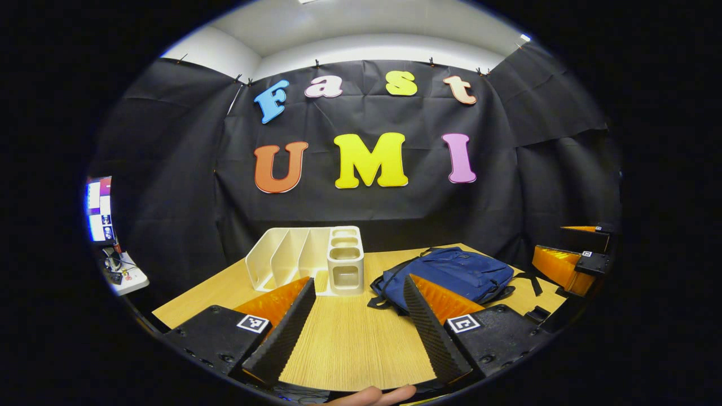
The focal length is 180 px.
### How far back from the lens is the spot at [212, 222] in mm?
739 mm.

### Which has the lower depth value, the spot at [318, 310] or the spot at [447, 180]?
The spot at [318, 310].

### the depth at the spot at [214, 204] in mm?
762 mm.

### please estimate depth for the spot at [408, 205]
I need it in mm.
803 mm.

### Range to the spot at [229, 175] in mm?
790 mm.

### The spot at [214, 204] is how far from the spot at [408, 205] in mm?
1046 mm.

